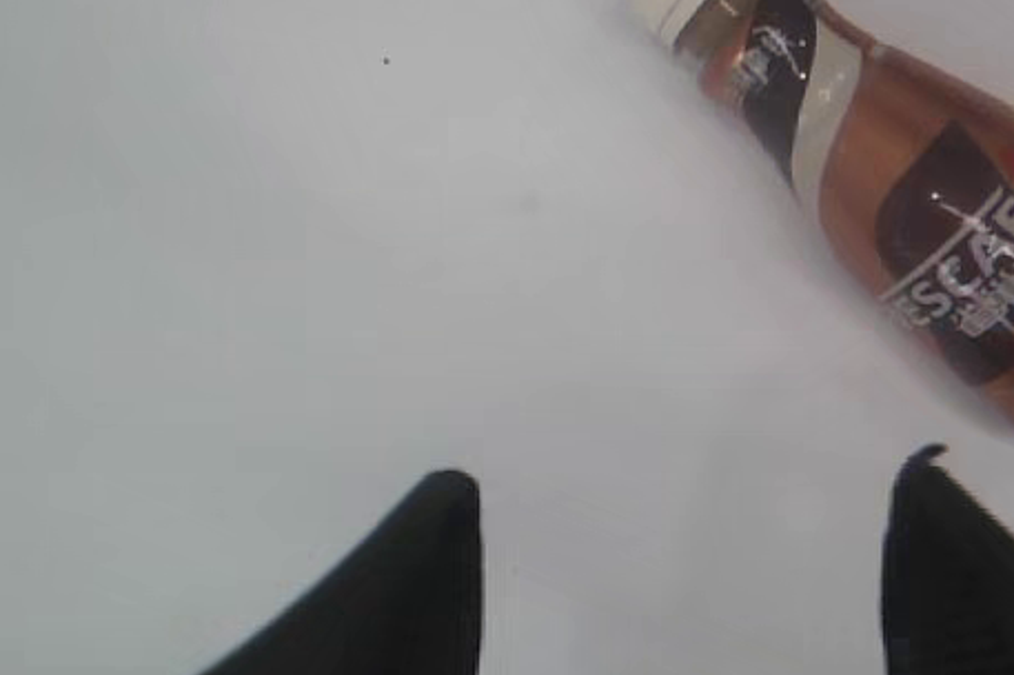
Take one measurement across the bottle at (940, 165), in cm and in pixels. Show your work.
Real size ≈ 5.2 cm
Edge pixels: (848, 268), (998, 101)
Apparent size = √((998 - 848)² + (268 - 101)²) = 224 px
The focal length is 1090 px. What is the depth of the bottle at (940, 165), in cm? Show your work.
Depth = focal length · real size / apparent size = 1090 · 5.2 / 224 = 25.3 cm
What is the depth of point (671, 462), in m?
0.29
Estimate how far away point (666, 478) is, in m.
0.29
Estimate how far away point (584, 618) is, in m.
0.29
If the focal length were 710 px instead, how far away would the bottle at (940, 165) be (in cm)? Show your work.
Depth = focal length · real size / apparent size = 710 · 5.2 / 224 = 16.5 cm
